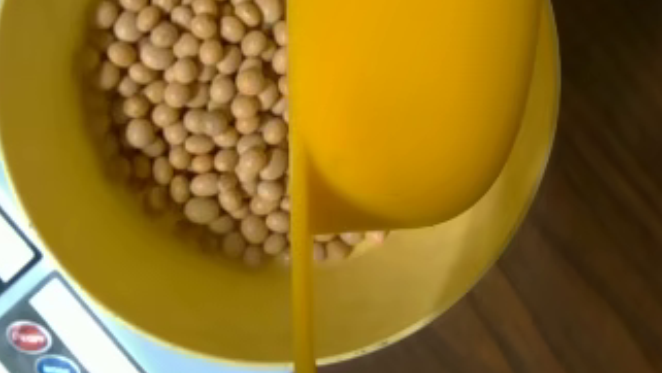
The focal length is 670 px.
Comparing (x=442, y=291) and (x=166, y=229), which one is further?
(x=166, y=229)

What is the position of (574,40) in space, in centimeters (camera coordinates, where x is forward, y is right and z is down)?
(22.3, 7.8, -4.7)

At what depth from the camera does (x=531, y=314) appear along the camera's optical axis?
9.08 inches

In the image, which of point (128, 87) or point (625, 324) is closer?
point (128, 87)

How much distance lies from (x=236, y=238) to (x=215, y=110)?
0.114ft

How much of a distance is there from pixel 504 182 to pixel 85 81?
10.3 centimetres

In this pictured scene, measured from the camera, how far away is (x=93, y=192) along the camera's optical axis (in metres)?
0.16

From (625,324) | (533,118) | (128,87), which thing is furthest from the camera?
(625,324)

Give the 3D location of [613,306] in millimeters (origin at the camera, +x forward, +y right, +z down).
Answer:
(231, 96, 41)

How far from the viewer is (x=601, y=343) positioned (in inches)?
9.14

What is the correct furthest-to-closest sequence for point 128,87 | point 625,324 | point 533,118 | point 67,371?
point 625,324 > point 67,371 > point 128,87 > point 533,118

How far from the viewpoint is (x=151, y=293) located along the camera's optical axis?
0.16 metres

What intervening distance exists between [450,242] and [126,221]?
0.263 feet

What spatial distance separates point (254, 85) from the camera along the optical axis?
6.69 inches

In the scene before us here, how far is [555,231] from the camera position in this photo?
0.749ft

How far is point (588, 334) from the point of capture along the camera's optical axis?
23.2cm

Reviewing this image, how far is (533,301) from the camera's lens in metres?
0.23

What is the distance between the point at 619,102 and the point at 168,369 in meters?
0.17

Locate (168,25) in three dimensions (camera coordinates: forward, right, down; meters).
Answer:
(0.164, -0.040, -0.039)

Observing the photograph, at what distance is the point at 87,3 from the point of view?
15.9 centimetres

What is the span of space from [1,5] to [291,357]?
0.10m

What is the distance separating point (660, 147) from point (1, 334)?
0.739 ft
